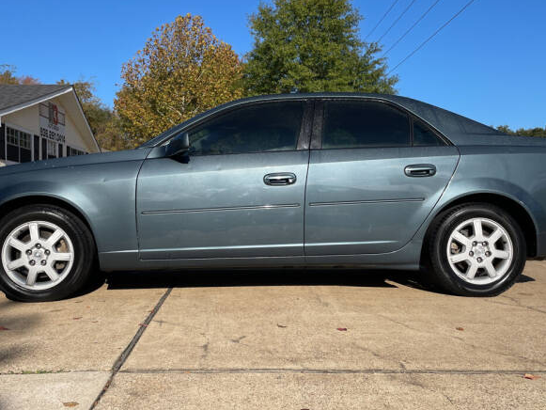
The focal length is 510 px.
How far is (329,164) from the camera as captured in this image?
4.04 m

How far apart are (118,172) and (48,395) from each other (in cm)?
206

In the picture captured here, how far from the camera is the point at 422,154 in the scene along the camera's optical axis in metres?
4.14

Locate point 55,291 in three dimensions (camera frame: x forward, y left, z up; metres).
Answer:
(3.94, 1.72, -0.68)

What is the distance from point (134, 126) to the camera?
90.7 ft

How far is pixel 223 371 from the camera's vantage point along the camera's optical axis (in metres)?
2.56

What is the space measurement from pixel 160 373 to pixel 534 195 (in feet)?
10.7

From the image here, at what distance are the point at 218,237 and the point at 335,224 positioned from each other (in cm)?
92

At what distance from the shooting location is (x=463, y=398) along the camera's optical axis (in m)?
2.31

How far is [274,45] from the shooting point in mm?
29033

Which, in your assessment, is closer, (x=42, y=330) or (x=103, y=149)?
(x=42, y=330)

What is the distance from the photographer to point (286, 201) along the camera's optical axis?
3965 mm

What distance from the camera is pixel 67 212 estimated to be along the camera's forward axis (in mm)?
3975

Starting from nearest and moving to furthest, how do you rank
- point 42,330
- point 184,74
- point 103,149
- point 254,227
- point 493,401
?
point 493,401 → point 42,330 → point 254,227 → point 184,74 → point 103,149

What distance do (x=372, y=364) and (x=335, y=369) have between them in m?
0.22

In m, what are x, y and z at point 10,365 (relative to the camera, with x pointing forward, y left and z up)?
(2.61, 1.38, -0.84)

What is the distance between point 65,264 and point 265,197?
1.69 metres

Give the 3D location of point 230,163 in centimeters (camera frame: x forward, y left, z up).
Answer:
(400, 33, 33)

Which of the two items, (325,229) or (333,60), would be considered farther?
(333,60)

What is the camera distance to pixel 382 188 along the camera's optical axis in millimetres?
4039

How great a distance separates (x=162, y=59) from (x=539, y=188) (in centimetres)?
2613

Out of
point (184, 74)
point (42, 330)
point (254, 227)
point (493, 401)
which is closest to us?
point (493, 401)

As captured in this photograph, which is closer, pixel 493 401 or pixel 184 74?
pixel 493 401
